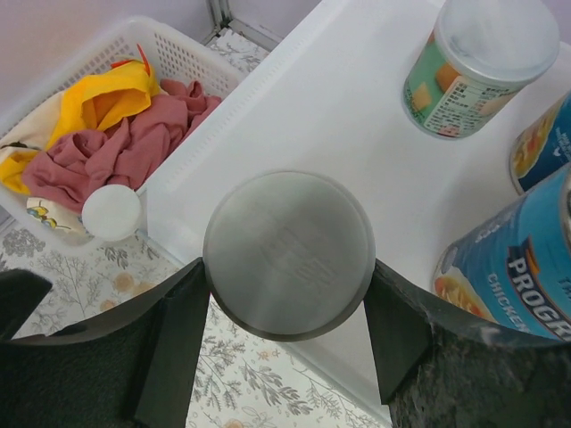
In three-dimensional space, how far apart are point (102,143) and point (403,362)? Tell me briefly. My estimate is 19.1 inches.
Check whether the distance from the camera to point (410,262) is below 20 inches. yep
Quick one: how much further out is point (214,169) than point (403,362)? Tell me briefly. Around 5.4 inches, I think.
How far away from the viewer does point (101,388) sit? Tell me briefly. I'd say 2.4 inches.
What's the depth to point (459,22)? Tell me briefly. It's 7.5 inches away.
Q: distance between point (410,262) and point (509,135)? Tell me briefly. My estimate is 4.9 inches.
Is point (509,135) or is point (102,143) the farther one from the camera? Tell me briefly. That's point (102,143).
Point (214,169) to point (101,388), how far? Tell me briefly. roughly 7.0 inches
